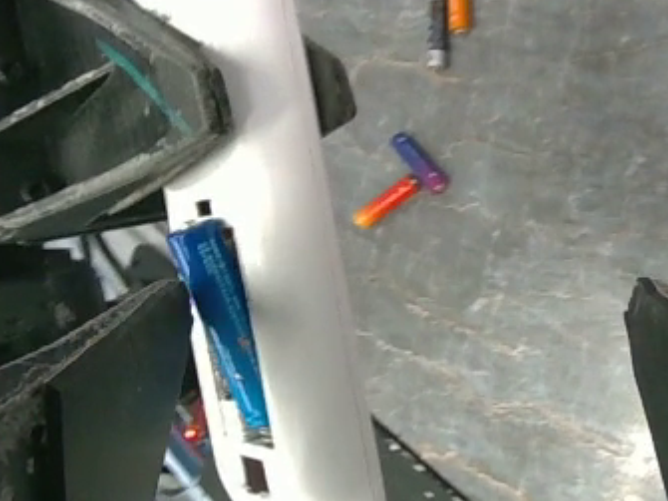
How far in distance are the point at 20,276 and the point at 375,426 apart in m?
0.200

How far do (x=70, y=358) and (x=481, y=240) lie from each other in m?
0.300

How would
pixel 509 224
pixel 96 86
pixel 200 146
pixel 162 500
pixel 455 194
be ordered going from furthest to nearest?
pixel 162 500 > pixel 455 194 > pixel 509 224 > pixel 96 86 > pixel 200 146

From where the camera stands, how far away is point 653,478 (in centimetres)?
31.7

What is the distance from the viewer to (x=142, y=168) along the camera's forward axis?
0.154 m

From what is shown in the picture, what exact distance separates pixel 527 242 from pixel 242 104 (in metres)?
0.248

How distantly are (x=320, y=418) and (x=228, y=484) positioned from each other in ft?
0.112

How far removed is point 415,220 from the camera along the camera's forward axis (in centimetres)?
41.9

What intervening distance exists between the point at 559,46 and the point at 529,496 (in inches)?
8.37

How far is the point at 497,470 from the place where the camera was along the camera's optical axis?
0.371 metres

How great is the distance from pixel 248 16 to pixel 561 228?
245 millimetres

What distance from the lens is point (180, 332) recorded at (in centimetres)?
15.0

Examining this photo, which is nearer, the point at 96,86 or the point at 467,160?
the point at 96,86

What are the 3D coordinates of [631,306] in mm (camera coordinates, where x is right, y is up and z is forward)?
(57, -11, 145)

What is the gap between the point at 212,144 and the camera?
142mm

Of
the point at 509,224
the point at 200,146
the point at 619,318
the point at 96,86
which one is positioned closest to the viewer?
the point at 200,146

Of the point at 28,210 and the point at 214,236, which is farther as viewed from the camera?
the point at 28,210

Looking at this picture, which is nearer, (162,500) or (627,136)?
(627,136)

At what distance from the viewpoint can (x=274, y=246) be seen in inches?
5.94

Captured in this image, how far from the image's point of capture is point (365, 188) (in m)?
0.448

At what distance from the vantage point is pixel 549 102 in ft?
1.203

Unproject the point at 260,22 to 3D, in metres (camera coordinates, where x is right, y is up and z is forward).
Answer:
(-0.014, 0.043, 0.147)

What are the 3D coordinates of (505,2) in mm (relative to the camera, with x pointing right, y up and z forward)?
(88, 128, 389)
